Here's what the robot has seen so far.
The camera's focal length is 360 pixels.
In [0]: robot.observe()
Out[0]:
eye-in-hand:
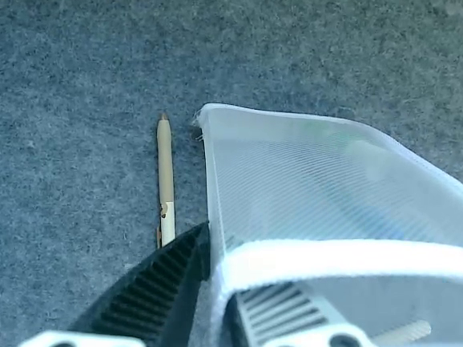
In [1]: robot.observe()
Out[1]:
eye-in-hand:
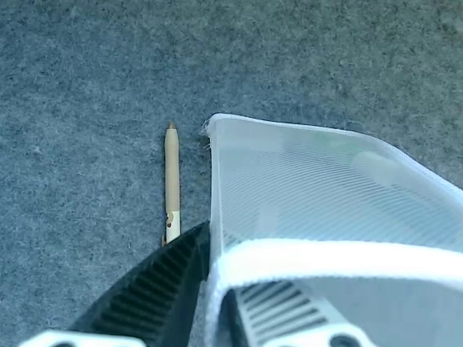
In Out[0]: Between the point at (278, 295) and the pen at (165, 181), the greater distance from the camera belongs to the pen at (165, 181).
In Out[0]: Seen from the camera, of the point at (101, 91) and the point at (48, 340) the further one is the point at (101, 91).
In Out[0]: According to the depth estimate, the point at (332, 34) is 11.7 inches from the camera.
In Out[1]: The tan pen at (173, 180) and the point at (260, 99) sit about 3.8 inches from each other.
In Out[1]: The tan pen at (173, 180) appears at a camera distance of 11.0 inches.
